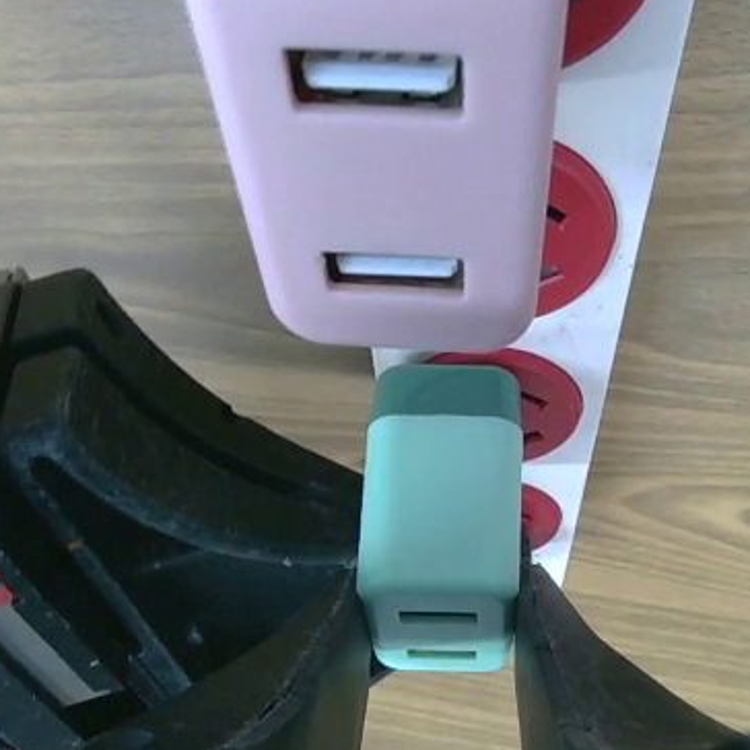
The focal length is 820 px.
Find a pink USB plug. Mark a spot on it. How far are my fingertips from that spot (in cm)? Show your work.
Where the fingertips would meet: at (443, 585), depth ≈ 14.9 cm
Pink USB plug: at (388, 104), depth ≈ 8.2 cm
Ahead = object depth - fingertip depth = 8.2 - 14.9 = -6.7 cm
Right of the fingertips ≈ -0.3 cm
Down from the fingertips ≈ -5.7 cm
Straight-line distance = √(ahead² + right² + down²) = √((-6.7)² + (-0.3)² + (-5.7)²) = 8.8 cm
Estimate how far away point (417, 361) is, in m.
0.15
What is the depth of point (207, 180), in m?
0.23
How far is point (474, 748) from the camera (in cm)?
36.7
